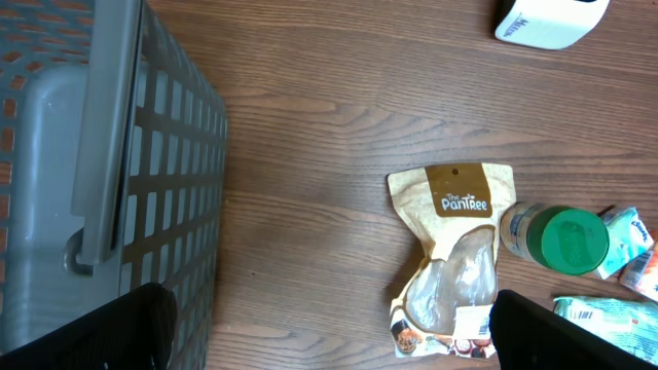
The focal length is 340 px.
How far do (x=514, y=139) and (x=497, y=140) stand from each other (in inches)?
0.84

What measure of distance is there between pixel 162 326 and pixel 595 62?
1.694 feet

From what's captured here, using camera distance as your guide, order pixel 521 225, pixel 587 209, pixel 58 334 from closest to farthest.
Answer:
1. pixel 58 334
2. pixel 521 225
3. pixel 587 209

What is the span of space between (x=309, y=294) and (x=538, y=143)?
33.4cm

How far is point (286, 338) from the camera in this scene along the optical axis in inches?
16.27

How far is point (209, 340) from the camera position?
0.413 meters

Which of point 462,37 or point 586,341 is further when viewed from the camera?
point 462,37

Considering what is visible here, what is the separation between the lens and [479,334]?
1.246ft

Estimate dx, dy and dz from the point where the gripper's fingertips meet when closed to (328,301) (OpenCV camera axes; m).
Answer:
(-0.002, 0.109, 0.316)

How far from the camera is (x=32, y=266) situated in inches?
15.38

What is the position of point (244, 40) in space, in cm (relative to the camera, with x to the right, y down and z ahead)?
(-10.5, -17.7, 40.4)

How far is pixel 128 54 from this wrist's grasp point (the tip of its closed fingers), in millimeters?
132

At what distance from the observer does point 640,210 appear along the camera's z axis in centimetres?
40.4

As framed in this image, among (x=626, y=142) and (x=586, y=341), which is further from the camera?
(x=626, y=142)

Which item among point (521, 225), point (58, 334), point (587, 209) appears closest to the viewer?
point (58, 334)

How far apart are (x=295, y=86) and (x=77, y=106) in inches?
10.25

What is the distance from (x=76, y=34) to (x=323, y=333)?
0.434 m

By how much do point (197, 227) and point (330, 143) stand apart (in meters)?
0.185

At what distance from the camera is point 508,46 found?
0.401 m

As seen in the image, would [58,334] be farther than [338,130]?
No

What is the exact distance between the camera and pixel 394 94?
40.4 centimetres

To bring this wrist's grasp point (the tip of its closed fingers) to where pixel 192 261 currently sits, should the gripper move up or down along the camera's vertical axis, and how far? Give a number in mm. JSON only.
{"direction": "down", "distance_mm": 31}

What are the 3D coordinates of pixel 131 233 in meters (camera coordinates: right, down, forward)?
(-0.101, 0.024, 0.168)

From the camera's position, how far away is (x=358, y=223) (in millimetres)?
408

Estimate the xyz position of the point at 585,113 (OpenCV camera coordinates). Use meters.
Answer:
(0.310, -0.088, 0.402)

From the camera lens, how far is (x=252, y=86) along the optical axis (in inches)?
15.95

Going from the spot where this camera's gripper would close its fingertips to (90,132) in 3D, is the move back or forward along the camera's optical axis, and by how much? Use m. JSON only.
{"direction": "forward", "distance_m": 0.043}
